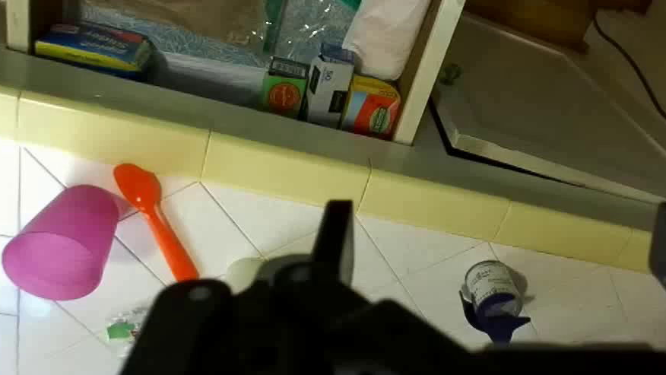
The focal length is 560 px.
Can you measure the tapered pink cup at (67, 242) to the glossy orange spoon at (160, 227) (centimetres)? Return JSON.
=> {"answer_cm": 10.1}
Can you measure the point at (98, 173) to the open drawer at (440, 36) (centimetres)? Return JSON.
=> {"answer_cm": 36.6}
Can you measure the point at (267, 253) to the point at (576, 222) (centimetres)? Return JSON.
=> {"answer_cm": 33.3}
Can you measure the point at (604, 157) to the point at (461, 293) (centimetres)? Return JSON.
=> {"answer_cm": 31.7}
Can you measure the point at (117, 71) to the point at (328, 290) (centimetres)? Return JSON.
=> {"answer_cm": 57.6}
